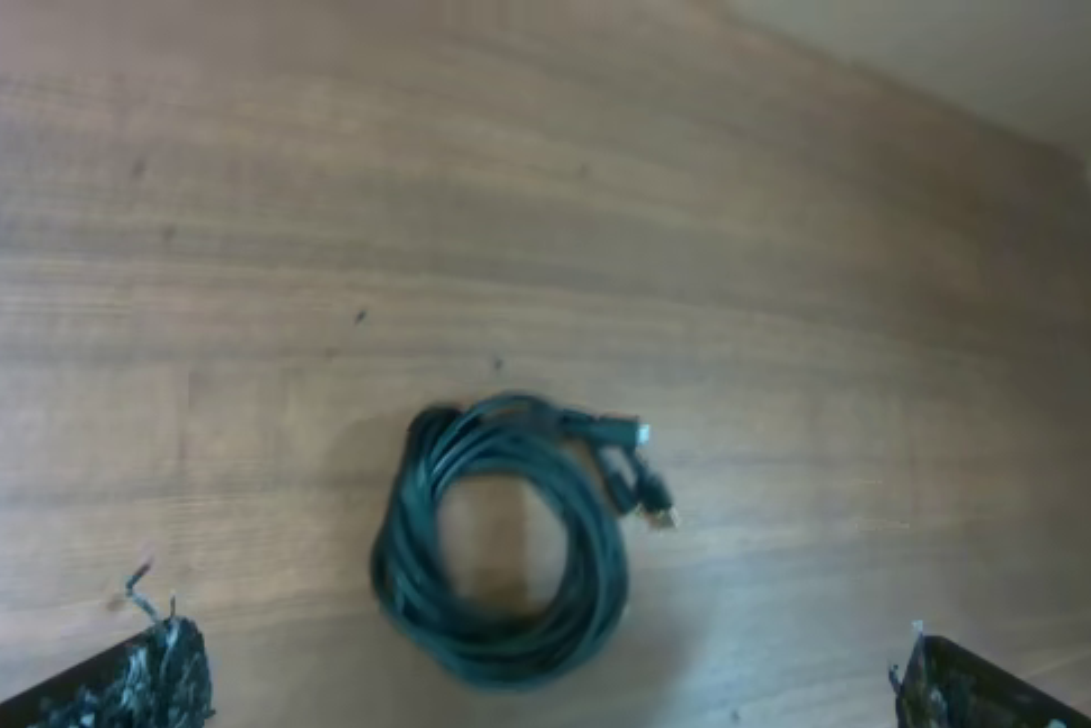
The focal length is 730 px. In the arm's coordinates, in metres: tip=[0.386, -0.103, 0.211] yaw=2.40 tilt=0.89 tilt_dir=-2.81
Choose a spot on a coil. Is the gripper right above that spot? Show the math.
Coil: pixel (499, 542)
Where the gripper would land: (266, 635)
Error right in the image ~ 0.100 m
Error up in the image ~ 0.042 m
Image right, in the arm's axes = (cos(yaw), sin(yaw)) = (cos(2.40), sin(2.40)) = (-0.737, 0.675)
Image up, in the arm's axes = (-sin(yaw), cos(yaw)) = (-0.675, -0.737)
Move = error right * image right + error up * image up = 0.100 * (-0.737, 0.675) + 0.042 * (-0.675, -0.737) = (-0.102, 0.037) m
Goal = tip + move = (0.386, -0.103) + (-0.102, 0.037) = (0.284, -0.066) m
Length of the move = sqrt((-0.102)**2 + 0.037**2) = 0.109 m
Lined up (within 0.02 m)? 0.109 >= 0.02, so no
